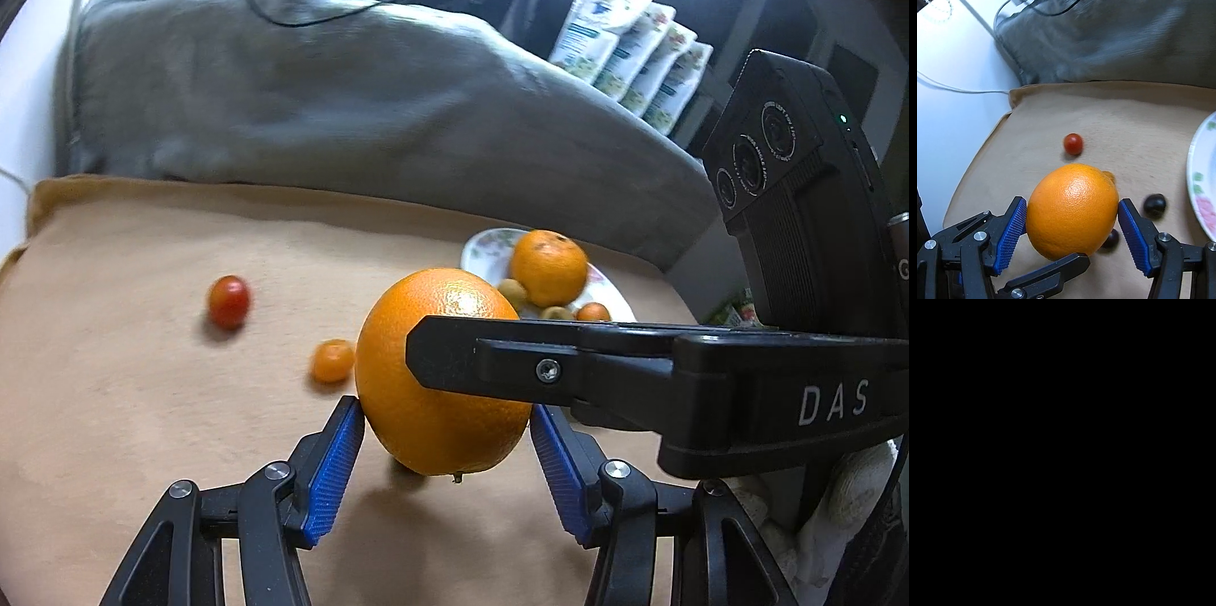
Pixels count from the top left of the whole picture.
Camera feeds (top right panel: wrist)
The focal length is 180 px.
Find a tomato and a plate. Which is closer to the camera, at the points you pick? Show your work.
Tomato: at (1073, 143), depth ≈ 25.2 cm
Plate: at (1212, 204), depth ≈ 12.5 cm
Comparison: 12.5 < 25.2
Closer: plate
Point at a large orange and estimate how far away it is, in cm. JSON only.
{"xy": [1073, 211], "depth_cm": 10.0}
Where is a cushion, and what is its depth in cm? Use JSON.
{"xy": [1157, 29], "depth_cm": 15.5}
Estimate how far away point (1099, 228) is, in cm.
10.3
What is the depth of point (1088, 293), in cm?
15.2
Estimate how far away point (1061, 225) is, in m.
0.10
